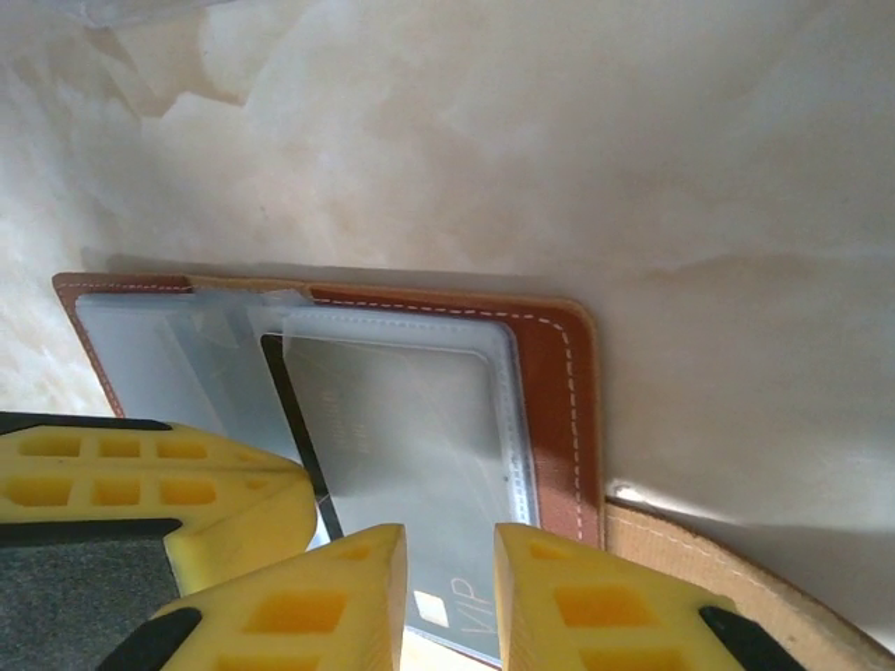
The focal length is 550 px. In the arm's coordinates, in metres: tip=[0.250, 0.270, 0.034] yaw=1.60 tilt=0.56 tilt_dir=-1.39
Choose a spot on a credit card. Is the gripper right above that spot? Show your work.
Credit card: at (462, 615)
Where the gripper would land: (499, 483)
Offset right in the picture ≈ -0.007 m
Offset up in the picture ≈ -0.046 m
Picture right, in the arm's axes = (cos(yaw), sin(yaw)) = (cos(1.60), sin(1.60)) = (-0.029, 1.000)
Picture up, in the arm's axes = (-sin(yaw), cos(yaw)) = (-1.000, -0.029)
Move = offset right * picture right + offset up * picture up = -0.007 * (-0.029, 1.000) + (-0.046) * (-1.000, -0.029) = (0.046, -0.006) m
Target = tip + move = (0.250, 0.270) + (0.046, -0.006) = (0.296, 0.264) m
Length of the move = sqrt(0.046^2 + (-0.006)^2) = 0.046 m
Lined up (within 0.02 m)? 0.046 >= 0.02, so no
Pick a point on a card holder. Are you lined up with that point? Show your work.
Card holder: at (553, 406)
Where the gripper would land: (499, 483)
Offset right in the picture ≈ 0.008 m
Offset up in the picture ≈ 0.021 m
Picture right, in the arm's axes = (cos(yaw), sin(yaw)) = (cos(1.60), sin(1.60)) = (-0.029, 1.000)
Picture up, in the arm's axes = (-sin(yaw), cos(yaw)) = (-1.000, -0.029)
Move = offset right * picture right + offset up * picture up = 0.008 * (-0.029, 1.000) + 0.021 * (-1.000, -0.029) = (-0.021, 0.007) m
Target = tip + move = (0.250, 0.270) + (-0.021, 0.007) = (0.229, 0.277) m
Length of the move = sqrt((-0.021)^2 + 0.007^2) = 0.022 m
Lined up (within 0.02 m)? 0.022 >= 0.02, so no
